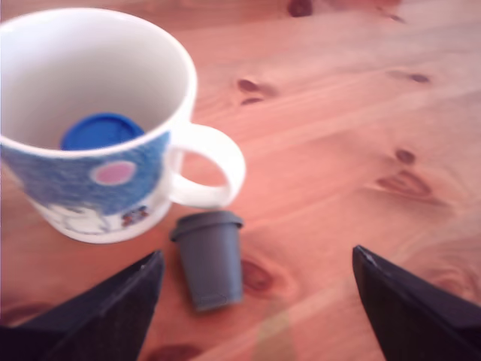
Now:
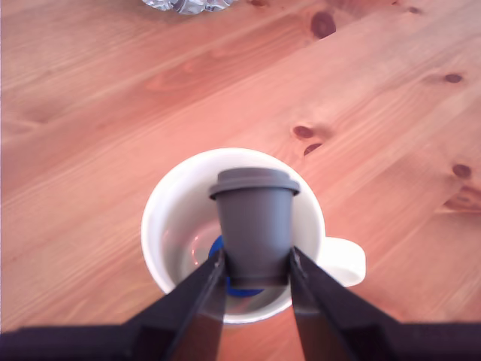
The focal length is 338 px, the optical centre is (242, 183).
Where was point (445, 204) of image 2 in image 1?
[377, 182]
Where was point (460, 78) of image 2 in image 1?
[426, 80]
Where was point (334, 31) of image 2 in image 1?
[310, 14]
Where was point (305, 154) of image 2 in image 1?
[241, 104]
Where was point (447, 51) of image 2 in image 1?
[420, 56]
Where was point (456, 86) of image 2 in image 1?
[421, 85]
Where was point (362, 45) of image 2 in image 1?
[334, 32]
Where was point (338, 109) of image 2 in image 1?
[291, 76]
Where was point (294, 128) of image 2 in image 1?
[239, 81]
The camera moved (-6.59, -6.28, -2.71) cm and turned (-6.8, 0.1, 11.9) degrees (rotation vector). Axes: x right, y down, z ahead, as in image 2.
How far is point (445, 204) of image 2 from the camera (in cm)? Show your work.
Match in image 1: (377, 182)
Lens distortion: small
Without the rotation = (377, 182) rotated by (6.8, -0.1, -11.9) degrees = (371, 114)
Disparity in y = 114 - 204 = -90 px
Pixels from centre = 114 - 183 = -69 px
Depth = (focal length * move down - pixels from centre * move ahead) / disparity = (338 * (-6.28) - (-69) * (-2.71)) / (-90) = (-2122.64 - 186.99) / (-90) = -2309.63 / (-90) = 25.7 cm
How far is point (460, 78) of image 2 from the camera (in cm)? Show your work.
Match in image 1: (426, 80)
Lens distortion: small
Without the rotation = (426, 80) rotated by (6.8, -0.1, -11.9) degrees = (404, -4)
Disparity in y = -4 - 78 = -82 px
Pixels from centre = -4 - 183 = -187 px
Depth = (focal length * move down - pixels from centre * move ahead) / disparity = (338 * (-6.28) - (-187) * (-2.71)) / (-82) = (-2122.64 - 506.77) / (-82) = -2629.41 / (-82) = 32.1 cm
